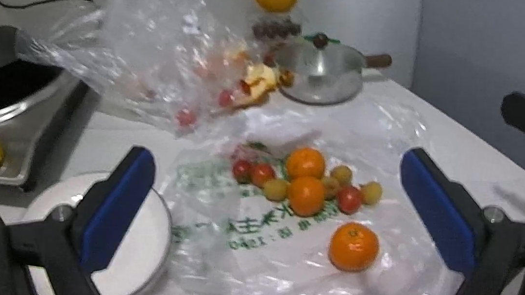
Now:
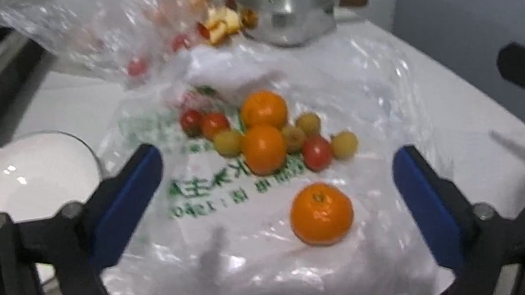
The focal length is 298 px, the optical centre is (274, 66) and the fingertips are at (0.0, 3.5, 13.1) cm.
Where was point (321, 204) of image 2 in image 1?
[355, 238]
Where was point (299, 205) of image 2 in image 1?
[337, 239]
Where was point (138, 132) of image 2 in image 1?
[193, 178]
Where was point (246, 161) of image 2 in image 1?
[290, 205]
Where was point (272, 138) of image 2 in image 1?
[314, 186]
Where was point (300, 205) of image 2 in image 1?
[337, 239]
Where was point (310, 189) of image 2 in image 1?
[345, 227]
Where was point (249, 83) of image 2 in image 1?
[293, 140]
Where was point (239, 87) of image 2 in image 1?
[285, 143]
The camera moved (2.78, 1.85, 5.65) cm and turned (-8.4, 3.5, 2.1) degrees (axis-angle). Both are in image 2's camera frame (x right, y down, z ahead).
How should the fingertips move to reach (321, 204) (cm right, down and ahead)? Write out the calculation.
Same point in image 1: (355, 238)
Lens distortion: too large to triangulate
Depth ≈ 17.8 cm
Right of the camera ≈ 3.1 cm
Down from the camera ≈ 9.0 cm
Offset = (right, down, depth) - fingertips = (3.1, 9.0, 17.8) - (0.0, 3.5, 13.1) = (3.1, 5.5, 4.7) cm
Between the fingers? no
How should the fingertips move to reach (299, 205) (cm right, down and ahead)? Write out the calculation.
Same point in image 1: (337, 239)
Lens distortion: too large to triangulate
Depth ≈ 18.3 cm
Right of the camera ≈ 1.7 cm
Down from the camera ≈ 9.3 cm
Offset = (right, down, depth) - fingertips = (1.7, 9.3, 18.3) - (0.0, 3.5, 13.1) = (1.7, 5.8, 5.2) cm
Between the fingers? no
